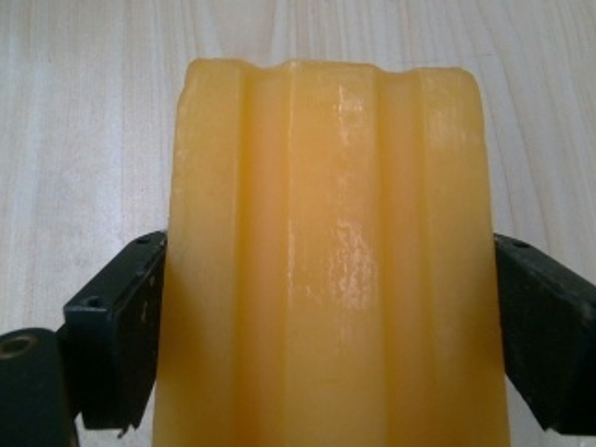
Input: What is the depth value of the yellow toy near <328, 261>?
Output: around 8.0 centimetres
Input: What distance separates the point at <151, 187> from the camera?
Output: around 17.8 centimetres
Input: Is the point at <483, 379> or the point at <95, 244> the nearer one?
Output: the point at <483, 379>
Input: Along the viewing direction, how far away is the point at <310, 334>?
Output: around 7.7 centimetres
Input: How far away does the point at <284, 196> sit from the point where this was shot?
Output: around 8.3 centimetres
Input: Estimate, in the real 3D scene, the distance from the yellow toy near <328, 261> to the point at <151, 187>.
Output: around 12.4 centimetres
